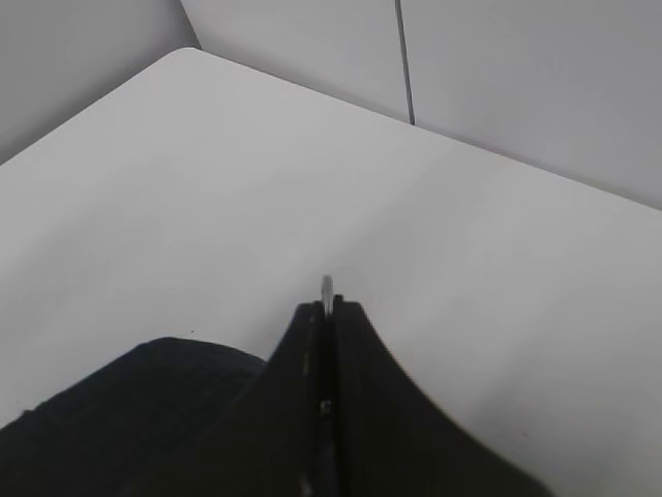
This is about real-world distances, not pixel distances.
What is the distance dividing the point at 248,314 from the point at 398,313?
0.395ft

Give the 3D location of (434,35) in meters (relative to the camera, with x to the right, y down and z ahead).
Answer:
(0.085, -0.161, 0.425)

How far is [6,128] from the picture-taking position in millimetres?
684

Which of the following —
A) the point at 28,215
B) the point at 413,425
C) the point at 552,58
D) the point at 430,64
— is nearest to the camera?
the point at 413,425

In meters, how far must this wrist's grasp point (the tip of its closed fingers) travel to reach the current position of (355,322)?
0.019

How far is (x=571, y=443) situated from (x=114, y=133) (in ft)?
2.011

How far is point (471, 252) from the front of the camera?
39.3 centimetres

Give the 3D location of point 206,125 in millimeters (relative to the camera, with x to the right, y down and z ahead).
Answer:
(-154, -126, 616)

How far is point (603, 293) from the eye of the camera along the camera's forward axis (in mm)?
343

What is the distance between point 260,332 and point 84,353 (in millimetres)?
153

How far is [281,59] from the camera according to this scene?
625 mm

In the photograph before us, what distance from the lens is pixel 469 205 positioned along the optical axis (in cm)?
42.5

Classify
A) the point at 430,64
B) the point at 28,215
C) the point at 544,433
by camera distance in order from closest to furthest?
the point at 544,433 < the point at 430,64 < the point at 28,215

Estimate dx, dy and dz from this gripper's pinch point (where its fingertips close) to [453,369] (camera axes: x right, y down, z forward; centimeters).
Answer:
(8.0, 6.6, 21.2)

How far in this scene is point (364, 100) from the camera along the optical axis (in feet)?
1.828

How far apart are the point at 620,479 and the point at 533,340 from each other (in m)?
0.090

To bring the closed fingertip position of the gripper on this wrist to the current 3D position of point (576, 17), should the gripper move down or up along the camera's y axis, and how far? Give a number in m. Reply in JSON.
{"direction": "up", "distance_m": 0.163}

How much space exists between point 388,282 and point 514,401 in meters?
0.125

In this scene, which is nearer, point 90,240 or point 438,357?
point 438,357

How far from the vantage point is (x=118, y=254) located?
0.496 m

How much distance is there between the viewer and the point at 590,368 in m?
0.311

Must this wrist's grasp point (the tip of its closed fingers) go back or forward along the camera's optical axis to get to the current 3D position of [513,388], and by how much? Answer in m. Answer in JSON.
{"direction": "forward", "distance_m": 0.193}

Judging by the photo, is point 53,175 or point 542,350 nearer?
point 542,350

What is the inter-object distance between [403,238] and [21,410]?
1.082ft

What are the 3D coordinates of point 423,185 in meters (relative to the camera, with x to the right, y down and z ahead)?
(0.081, -0.039, 0.455)

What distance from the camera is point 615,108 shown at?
13.95 inches

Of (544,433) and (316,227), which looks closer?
(544,433)
